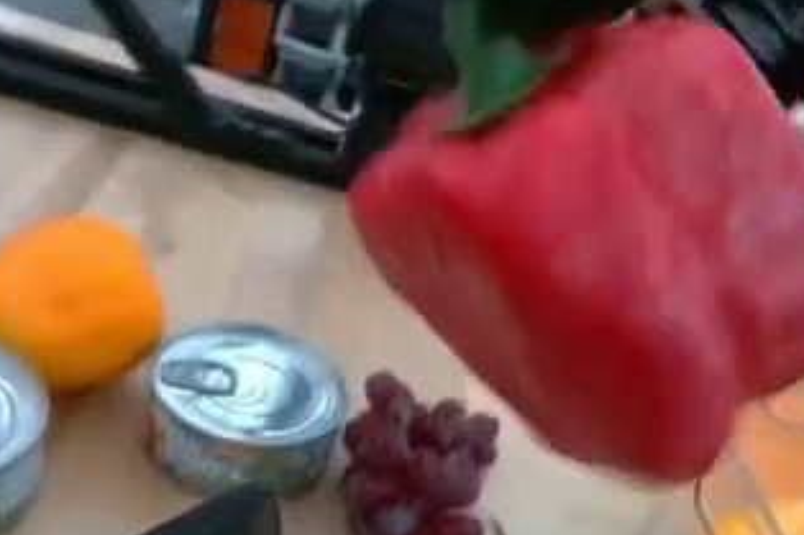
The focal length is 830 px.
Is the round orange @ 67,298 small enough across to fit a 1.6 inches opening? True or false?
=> false
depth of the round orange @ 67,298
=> about 12.9 inches
